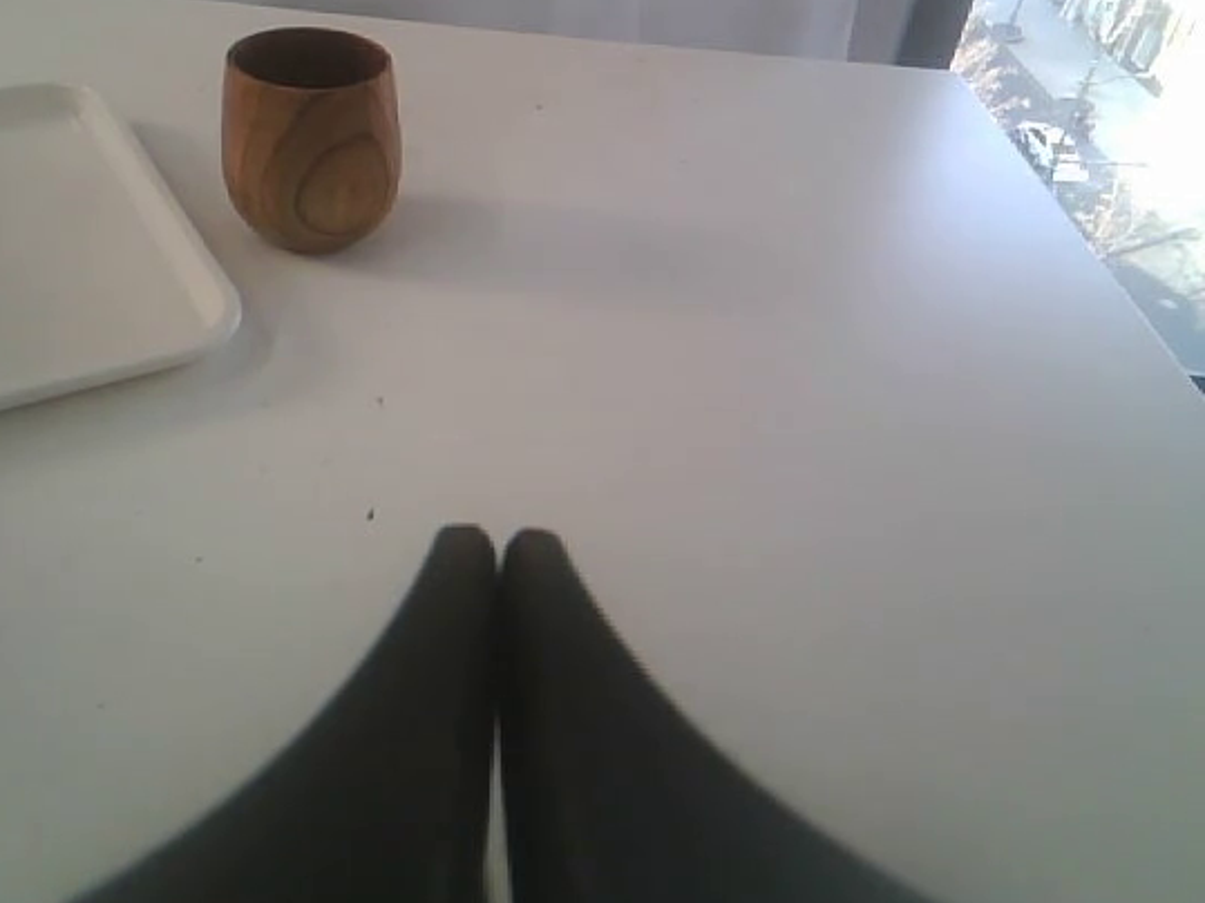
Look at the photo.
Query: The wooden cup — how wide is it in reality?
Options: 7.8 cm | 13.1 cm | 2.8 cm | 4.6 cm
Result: 7.8 cm
